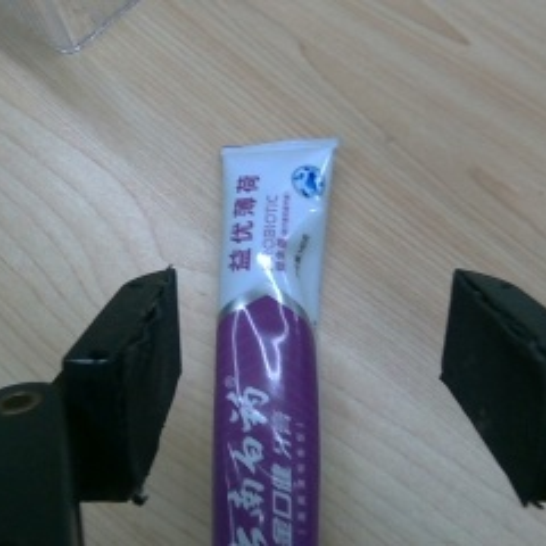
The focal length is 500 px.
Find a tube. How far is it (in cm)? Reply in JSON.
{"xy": [269, 342], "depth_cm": 15.8}
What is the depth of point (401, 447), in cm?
17.1
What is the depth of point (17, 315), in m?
0.18
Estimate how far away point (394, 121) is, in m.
0.21
